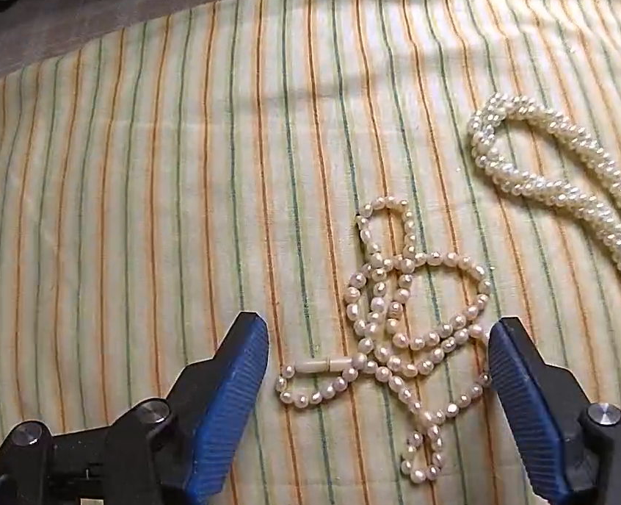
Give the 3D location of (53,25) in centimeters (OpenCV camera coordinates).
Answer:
(-12.6, -10.1, 17.0)

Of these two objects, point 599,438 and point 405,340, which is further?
point 405,340

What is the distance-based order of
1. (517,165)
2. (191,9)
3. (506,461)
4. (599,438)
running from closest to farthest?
(599,438) → (506,461) → (517,165) → (191,9)

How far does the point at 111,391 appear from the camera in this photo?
125 mm

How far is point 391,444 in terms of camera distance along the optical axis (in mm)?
118

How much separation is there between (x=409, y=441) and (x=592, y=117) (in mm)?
132

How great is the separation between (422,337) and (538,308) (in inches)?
1.49

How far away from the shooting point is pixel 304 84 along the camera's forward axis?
0.149 metres

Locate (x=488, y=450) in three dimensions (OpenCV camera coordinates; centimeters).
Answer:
(4.9, 5.9, 11.5)

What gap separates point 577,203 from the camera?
0.131 m

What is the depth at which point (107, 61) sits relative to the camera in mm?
155

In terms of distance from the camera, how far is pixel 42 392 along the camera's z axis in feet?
0.409

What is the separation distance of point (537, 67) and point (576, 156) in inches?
1.54

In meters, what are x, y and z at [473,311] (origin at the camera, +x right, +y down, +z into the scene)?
(0.047, 0.018, 0.125)

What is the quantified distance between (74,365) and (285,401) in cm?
6.8

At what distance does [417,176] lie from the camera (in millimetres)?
139

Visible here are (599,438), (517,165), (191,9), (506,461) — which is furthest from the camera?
(191,9)

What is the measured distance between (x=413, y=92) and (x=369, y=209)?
0.047m

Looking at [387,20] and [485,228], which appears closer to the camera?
[485,228]

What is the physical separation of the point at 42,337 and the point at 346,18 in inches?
6.23

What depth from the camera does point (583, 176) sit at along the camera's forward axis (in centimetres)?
13.5

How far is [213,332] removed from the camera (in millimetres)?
129

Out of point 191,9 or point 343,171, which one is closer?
point 343,171
